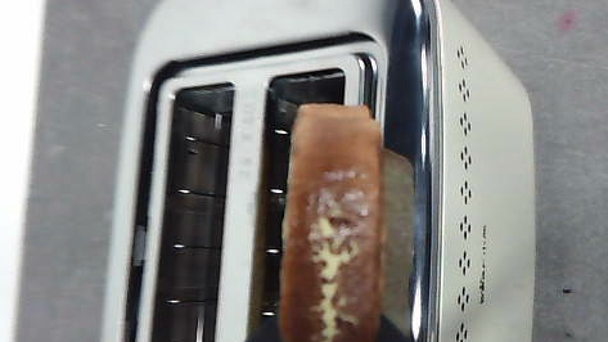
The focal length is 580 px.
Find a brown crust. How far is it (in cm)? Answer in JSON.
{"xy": [333, 225], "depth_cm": 9.7}
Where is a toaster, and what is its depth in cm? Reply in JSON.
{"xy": [333, 19], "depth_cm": 22.4}
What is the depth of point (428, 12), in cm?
21.0
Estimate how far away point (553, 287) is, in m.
0.341
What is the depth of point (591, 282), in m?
0.330
